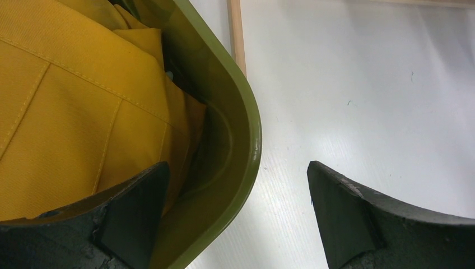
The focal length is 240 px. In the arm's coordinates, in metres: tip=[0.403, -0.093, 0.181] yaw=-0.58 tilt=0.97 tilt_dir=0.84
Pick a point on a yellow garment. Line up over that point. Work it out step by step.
Yellow garment: at (99, 119)
Spot straight below the gripper: (228, 163)
Error right in the image: about -0.084 m
Error up in the image: about 0.029 m
Image right, in the arm's axes = (cos(yaw), sin(yaw)) = (cos(-0.58), sin(-0.58)) = (0.836, -0.548)
Image up, in the arm's axes = (-sin(yaw), cos(yaw)) = (0.548, 0.836)
Move = error right * image right + error up * image up = -0.084 * (0.836, -0.548) + 0.029 * (0.548, 0.836) = (-0.054, 0.070) m
Goal = tip + move = (0.403, -0.093) + (-0.054, 0.070) = (0.349, -0.023) m
Distance to move = sqrt((-0.054)^2 + 0.070^2) = 0.088 m
Lined up before moving (within 0.02 m)? 0.088 >= 0.02, so no
